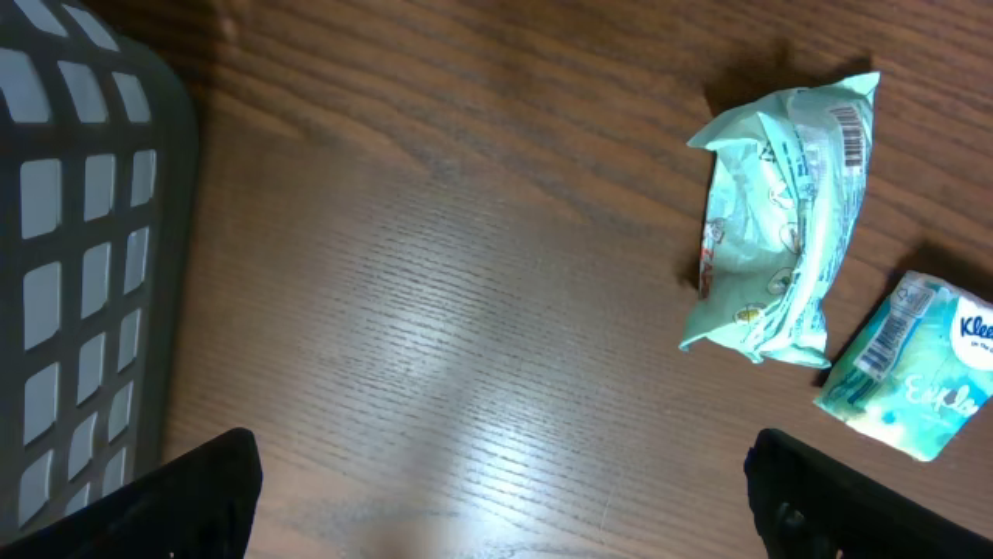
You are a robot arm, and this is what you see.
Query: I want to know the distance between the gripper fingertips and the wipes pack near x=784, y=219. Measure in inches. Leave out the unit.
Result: 6.2
